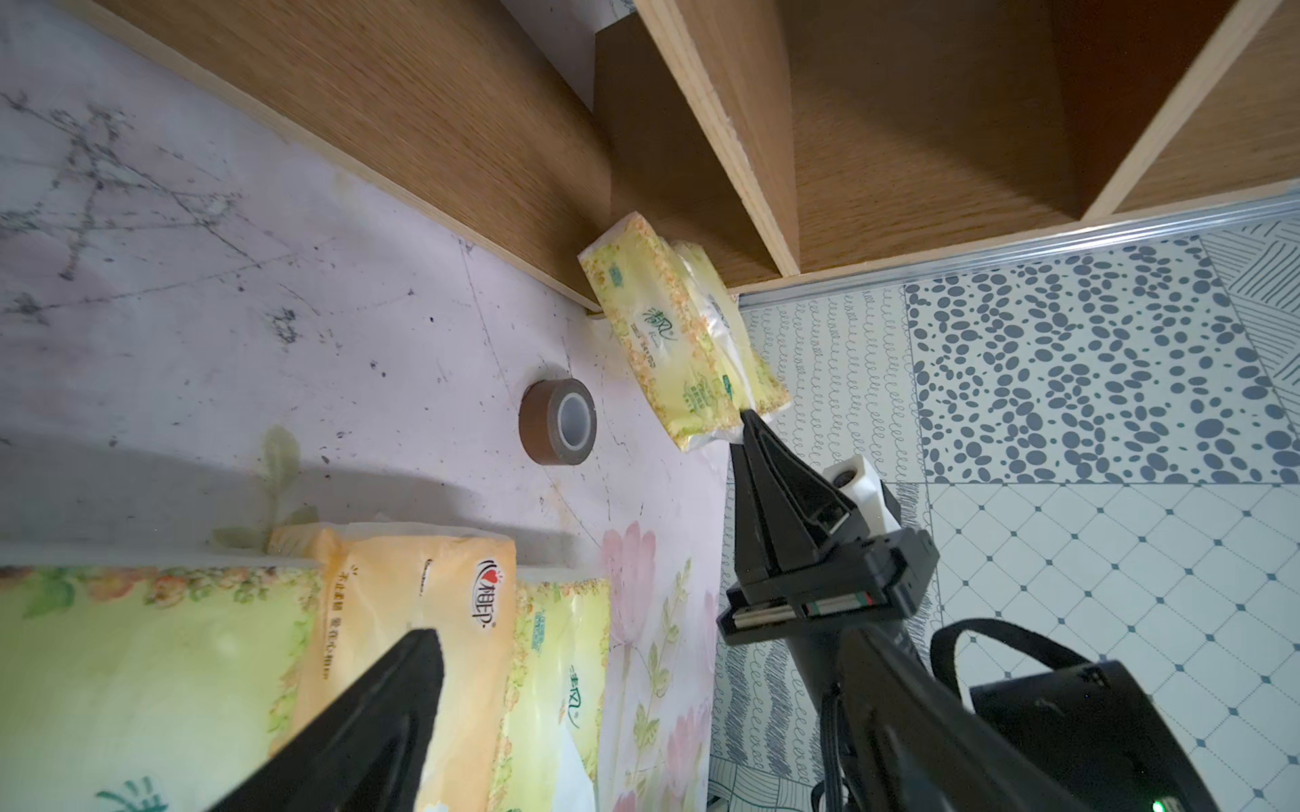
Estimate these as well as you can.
1. I need the length of the yellow-green tissue pack @ (701, 373). Use metres. Leave out the unit.
0.128
